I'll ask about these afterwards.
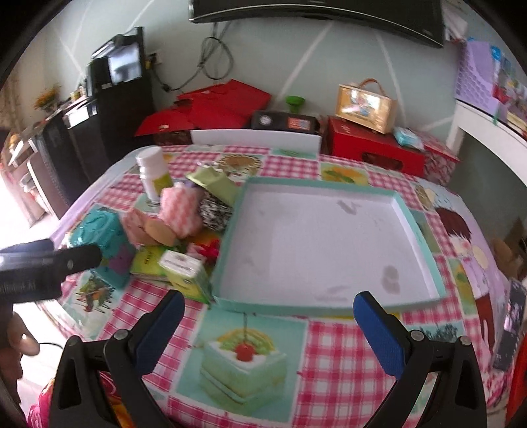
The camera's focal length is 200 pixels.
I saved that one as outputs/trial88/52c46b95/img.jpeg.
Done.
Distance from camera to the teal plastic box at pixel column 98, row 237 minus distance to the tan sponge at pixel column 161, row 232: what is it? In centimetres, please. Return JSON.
{"value_cm": -5.8}
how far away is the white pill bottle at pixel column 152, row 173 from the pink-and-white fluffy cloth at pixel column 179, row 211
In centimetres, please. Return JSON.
{"value_cm": 12.8}
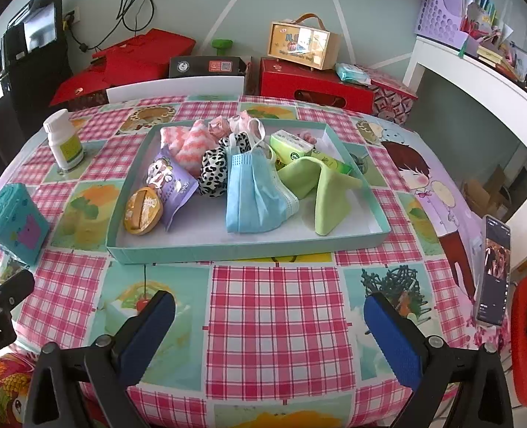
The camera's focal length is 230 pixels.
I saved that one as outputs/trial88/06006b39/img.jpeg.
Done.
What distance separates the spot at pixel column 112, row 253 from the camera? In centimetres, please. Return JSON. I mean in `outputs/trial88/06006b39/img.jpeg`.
{"value_cm": 18.1}
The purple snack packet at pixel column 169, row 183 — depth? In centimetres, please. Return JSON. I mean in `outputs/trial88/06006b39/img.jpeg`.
{"value_cm": 22.7}
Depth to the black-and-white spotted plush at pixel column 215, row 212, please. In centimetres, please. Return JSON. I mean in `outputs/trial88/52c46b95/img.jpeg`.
{"value_cm": 27.2}
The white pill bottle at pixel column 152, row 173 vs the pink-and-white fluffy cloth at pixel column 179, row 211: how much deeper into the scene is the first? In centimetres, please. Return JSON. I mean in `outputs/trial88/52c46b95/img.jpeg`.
{"value_cm": 5.5}
